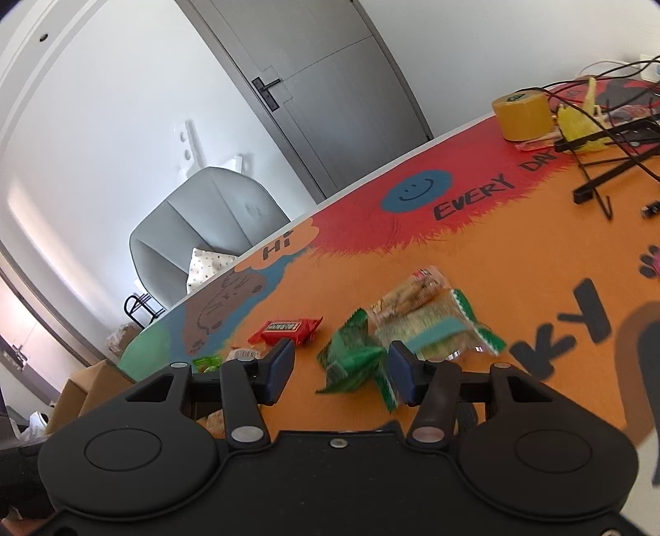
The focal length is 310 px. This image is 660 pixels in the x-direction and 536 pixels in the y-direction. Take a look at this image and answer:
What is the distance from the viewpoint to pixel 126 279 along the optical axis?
79.09 inches

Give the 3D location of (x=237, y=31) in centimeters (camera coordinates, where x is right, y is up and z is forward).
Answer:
(-58.2, 137.9, 129.8)

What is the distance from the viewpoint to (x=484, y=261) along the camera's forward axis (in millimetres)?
224

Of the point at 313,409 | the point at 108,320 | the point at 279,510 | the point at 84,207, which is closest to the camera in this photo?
the point at 279,510

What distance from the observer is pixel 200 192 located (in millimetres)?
877

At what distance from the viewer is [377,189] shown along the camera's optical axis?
16.60 inches

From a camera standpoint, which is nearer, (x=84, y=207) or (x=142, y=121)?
(x=142, y=121)

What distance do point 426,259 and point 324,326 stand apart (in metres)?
0.107

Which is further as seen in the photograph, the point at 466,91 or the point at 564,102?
the point at 466,91

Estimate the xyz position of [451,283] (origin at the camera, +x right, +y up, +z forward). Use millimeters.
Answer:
(86, -9, 227)

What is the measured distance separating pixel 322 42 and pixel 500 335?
6.104 ft

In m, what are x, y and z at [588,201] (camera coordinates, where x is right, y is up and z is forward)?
(0.215, 0.061, 0.196)

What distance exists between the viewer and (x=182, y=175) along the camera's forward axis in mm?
1613

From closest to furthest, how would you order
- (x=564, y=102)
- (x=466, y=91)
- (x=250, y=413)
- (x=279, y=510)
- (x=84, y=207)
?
(x=279, y=510) → (x=250, y=413) → (x=564, y=102) → (x=466, y=91) → (x=84, y=207)

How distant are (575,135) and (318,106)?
1661mm

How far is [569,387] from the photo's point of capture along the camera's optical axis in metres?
0.123

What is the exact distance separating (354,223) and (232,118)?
160.2 cm

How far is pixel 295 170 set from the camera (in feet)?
5.950

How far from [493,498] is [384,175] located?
1.482 feet

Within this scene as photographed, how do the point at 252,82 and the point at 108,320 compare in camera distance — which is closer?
the point at 252,82

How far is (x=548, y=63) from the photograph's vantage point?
1.709ft

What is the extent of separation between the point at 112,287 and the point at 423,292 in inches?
103.59

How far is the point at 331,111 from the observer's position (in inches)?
65.17
